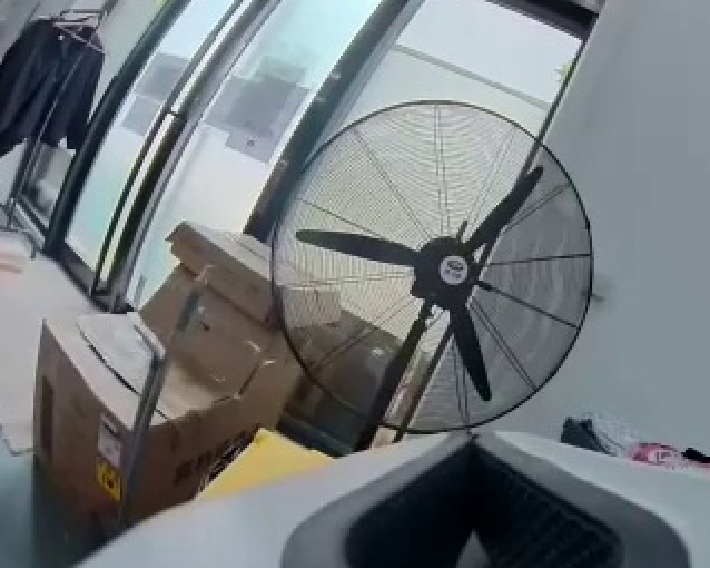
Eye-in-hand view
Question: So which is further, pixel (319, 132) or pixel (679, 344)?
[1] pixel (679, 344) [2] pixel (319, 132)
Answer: 2

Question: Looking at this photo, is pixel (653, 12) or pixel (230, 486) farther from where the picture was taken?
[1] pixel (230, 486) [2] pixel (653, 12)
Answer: 2

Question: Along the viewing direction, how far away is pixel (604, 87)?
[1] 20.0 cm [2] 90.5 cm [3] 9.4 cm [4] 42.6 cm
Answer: 2

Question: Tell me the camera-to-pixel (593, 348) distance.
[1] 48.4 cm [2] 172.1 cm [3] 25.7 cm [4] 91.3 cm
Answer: 4

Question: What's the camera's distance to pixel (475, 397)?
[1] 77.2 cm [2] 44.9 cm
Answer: 1

